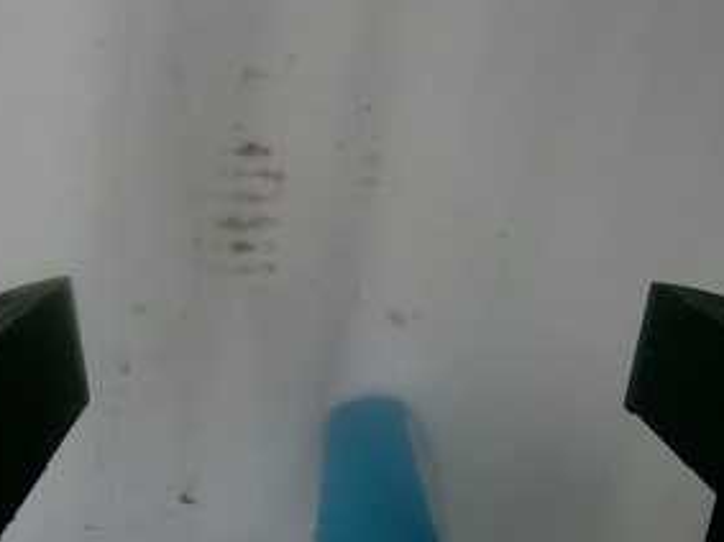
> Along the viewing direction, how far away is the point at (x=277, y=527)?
About 28.1 cm.
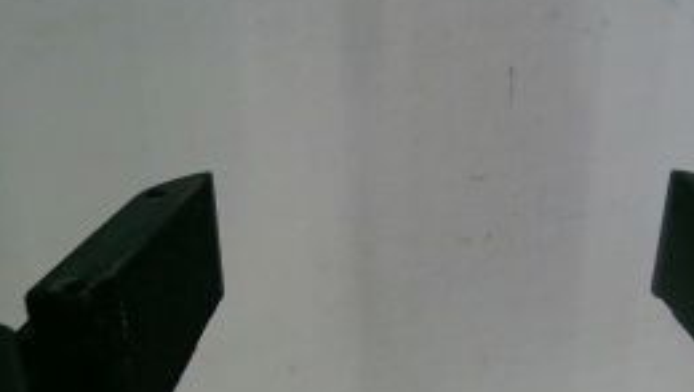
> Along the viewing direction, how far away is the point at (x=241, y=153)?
About 22.6 cm.
